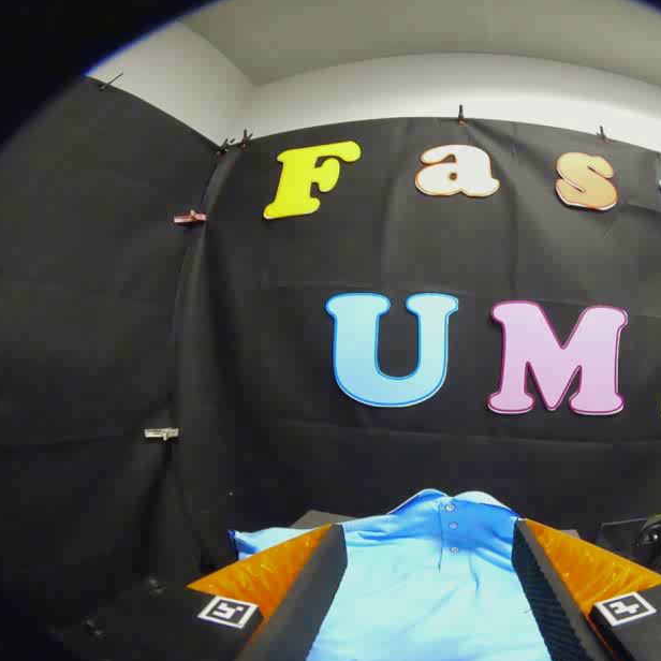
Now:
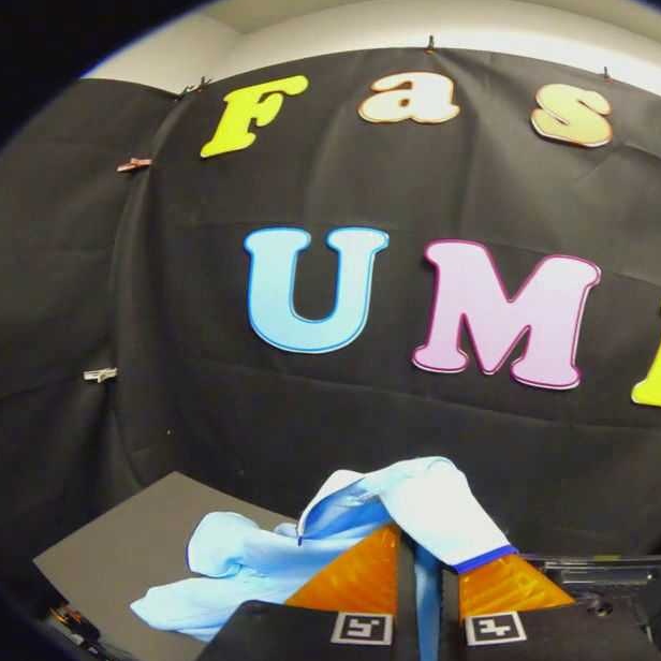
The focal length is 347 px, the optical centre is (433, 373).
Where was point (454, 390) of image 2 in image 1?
[523, 427]
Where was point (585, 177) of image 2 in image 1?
[603, 237]
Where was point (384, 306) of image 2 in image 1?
[460, 361]
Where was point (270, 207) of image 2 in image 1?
[346, 272]
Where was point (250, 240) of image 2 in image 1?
[332, 304]
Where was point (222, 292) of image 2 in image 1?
[306, 353]
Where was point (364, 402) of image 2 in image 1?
[449, 446]
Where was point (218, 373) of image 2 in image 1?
[298, 431]
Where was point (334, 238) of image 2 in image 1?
[412, 303]
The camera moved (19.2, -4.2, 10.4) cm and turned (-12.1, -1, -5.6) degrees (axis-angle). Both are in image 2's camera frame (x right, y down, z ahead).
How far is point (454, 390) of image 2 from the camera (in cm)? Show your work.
Same point in image 1: (523, 427)
Lens distortion: too large to triangulate
Depth by eye ≈ 72.0 cm
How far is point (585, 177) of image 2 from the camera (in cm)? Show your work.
Same point in image 1: (603, 237)
Lens distortion: too large to triangulate
Depth by eye ≈ 57.5 cm
